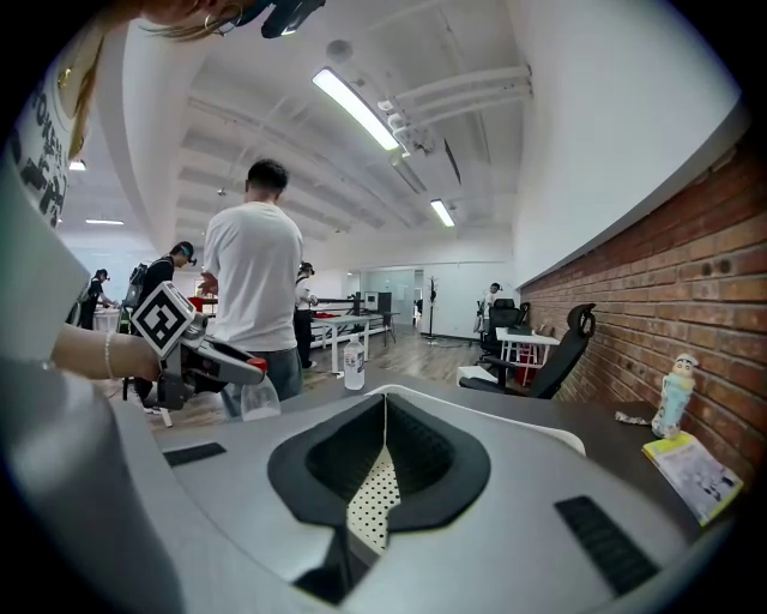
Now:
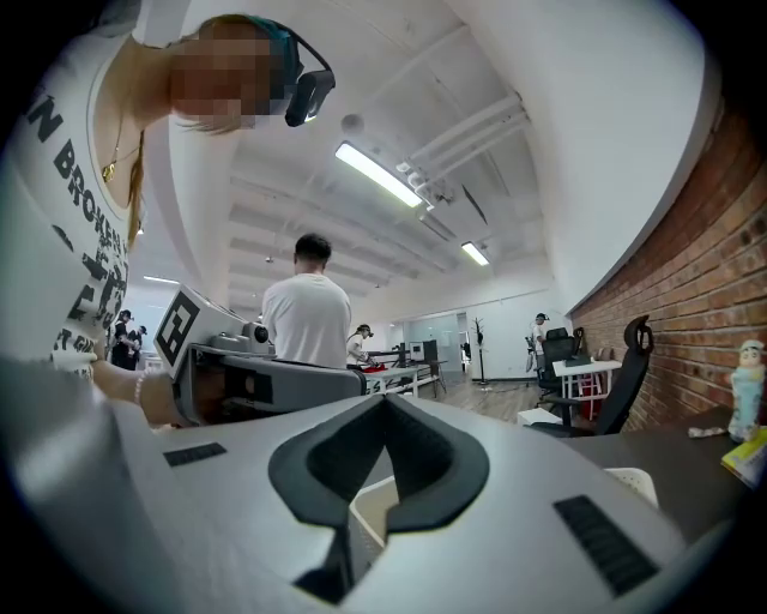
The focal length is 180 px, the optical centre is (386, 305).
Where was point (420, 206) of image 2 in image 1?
[395, 151]
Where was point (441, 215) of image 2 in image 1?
[416, 165]
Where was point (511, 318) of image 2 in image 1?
[465, 282]
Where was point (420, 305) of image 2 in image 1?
[379, 256]
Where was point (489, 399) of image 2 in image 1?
[434, 353]
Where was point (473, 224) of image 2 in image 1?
[447, 182]
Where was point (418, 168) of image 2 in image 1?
[402, 110]
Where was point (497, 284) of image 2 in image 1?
[458, 248]
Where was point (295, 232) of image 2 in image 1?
[253, 160]
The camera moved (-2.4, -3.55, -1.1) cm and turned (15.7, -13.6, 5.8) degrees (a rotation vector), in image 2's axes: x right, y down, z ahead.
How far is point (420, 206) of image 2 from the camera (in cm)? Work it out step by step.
In image 1: (395, 151)
Lens distortion: too large to triangulate
Depth: about 231.9 cm
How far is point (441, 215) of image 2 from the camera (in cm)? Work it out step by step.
In image 1: (416, 165)
Lens distortion: too large to triangulate
Depth: about 230.1 cm
